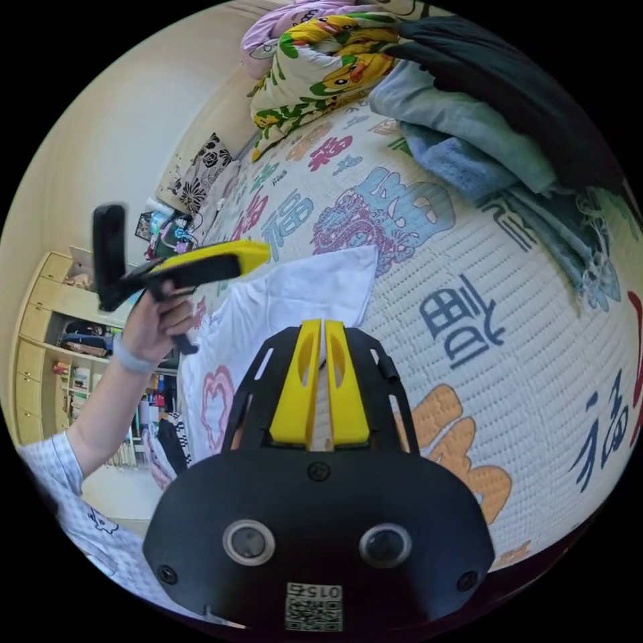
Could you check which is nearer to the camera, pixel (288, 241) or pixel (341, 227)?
pixel (341, 227)
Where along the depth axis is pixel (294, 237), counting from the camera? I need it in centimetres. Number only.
33.9
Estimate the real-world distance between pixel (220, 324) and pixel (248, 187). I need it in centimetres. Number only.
65.5
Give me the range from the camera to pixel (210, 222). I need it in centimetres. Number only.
114.2
